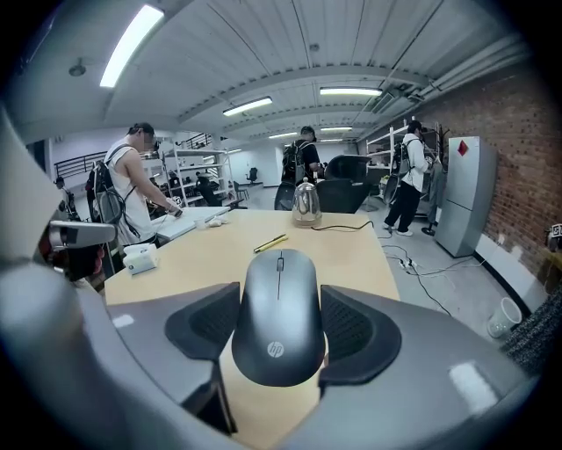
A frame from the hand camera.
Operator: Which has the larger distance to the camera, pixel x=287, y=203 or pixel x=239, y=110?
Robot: The farther one is pixel x=239, y=110.
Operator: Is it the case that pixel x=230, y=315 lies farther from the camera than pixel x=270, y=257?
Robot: no
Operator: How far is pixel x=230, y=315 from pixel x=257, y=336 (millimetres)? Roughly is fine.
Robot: Best guess: 23mm.
